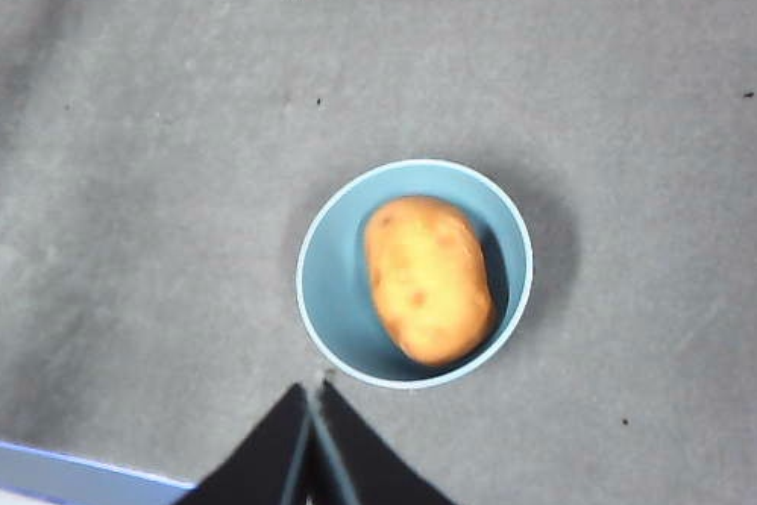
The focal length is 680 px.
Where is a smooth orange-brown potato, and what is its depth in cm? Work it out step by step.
Position in the image: (428, 279)
Edges: (411, 196), (445, 363)
Size in the image = √((445 − 411)² + (363 − 196)²) = 170 px
Actual size ≈ 8.8 cm
Depth = focal length × actual size / size in the image = 680 × 8.8 / 170 = 35.2 cm
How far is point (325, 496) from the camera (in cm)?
10.4
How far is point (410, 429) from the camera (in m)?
0.38
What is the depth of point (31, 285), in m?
0.50
